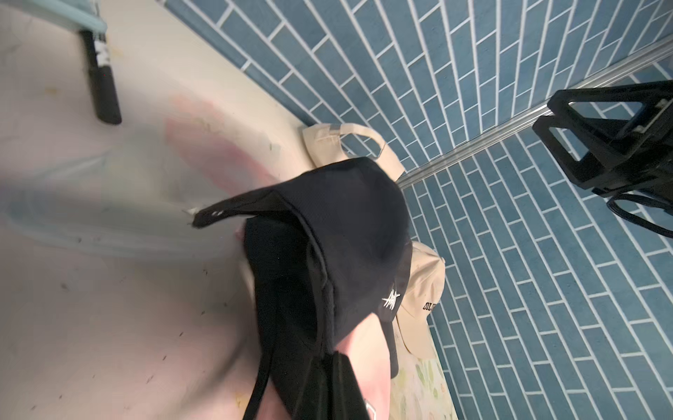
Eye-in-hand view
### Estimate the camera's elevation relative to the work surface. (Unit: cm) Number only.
20.3

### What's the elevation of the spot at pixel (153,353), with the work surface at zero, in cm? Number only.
0.0

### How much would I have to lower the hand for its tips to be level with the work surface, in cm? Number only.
14.0

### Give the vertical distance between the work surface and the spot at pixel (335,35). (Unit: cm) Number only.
13.0

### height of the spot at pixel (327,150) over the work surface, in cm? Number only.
4.2

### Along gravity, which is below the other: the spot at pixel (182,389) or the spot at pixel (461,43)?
spot at pixel (182,389)

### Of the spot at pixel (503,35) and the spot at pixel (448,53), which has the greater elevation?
spot at pixel (503,35)

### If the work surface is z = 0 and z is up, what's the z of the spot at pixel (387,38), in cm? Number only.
19.9

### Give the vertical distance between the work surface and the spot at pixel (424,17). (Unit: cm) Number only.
26.1

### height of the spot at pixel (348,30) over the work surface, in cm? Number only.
15.1

